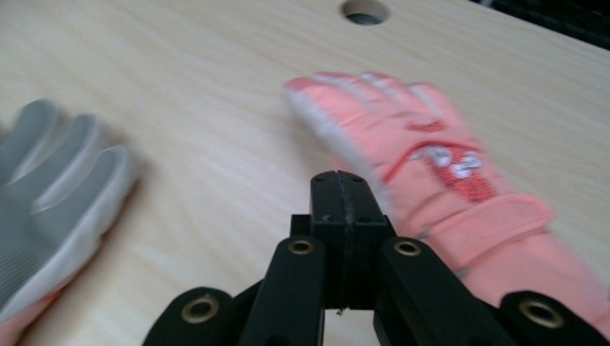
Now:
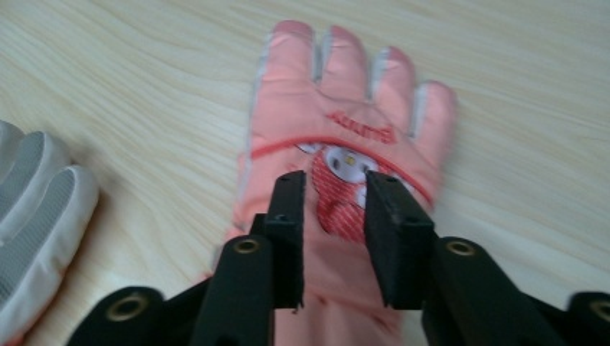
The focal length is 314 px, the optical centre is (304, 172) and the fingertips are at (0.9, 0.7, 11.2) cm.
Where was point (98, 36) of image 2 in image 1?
[135, 44]
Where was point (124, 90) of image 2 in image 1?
[159, 90]
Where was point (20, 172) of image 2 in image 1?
[69, 147]
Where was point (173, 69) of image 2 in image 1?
[205, 79]
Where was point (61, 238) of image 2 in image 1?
[106, 207]
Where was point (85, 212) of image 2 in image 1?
[126, 188]
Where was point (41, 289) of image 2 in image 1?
[82, 249]
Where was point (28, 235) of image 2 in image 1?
[74, 201]
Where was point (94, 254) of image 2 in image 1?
[128, 227]
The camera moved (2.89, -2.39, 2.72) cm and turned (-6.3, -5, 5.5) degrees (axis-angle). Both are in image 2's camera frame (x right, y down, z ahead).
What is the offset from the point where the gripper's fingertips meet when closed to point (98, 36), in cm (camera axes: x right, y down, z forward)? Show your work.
Same point in image 1: (135, 44)
Lens distortion: small
With the camera's turn undone = (135, 44) rotated by (6.3, 5, -5.5) degrees = (149, 25)
Shift in x = 149 - 98 = 51 px
Pixels from centre = 149 - 304 = -155 px
Depth = (focal length * move right - pixels from centre * move ahead) / shift = (314 * 2.89 - (-155) * 2.72) / 51 = (907.46 - (-421.6)) / 51 = 1329.06 / 51 = 26.1 cm
Right of the camera ≈ -17.3 cm
Down from the camera ≈ -11.4 cm
Offset = (right, down, depth) - fingertips = (-17.3, -11.4, 26.1) - (0.9, 0.7, 11.2) = (-18.2, -12.1, 14.9) cm
Would the fingertips close on that exact spot? no
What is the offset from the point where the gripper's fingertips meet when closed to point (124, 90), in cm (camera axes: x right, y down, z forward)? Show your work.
Same point in image 1: (159, 90)
Lens distortion: small
With the camera's turn undone = (159, 90) rotated by (6.3, 5, -5.5) degrees = (178, 69)
Shift in x = 178 - 124 = 54 px
Pixels from centre = 178 - 304 = -126 px
Depth = (focal length * move right - pixels from centre * move ahead) / shift = (314 * 2.89 - (-126) * 2.72) / 54 = (907.46 - (-342.72)) / 54 = 1250.18 / 54 = 23.2 cm
Right of the camera ≈ -13.5 cm
Down from the camera ≈ -6.1 cm
Offset = (right, down, depth) - fingertips = (-13.5, -6.1, 23.2) - (0.9, 0.7, 11.2) = (-14.4, -6.8, 12.0) cm
Would the fingertips close on that exact spot? no
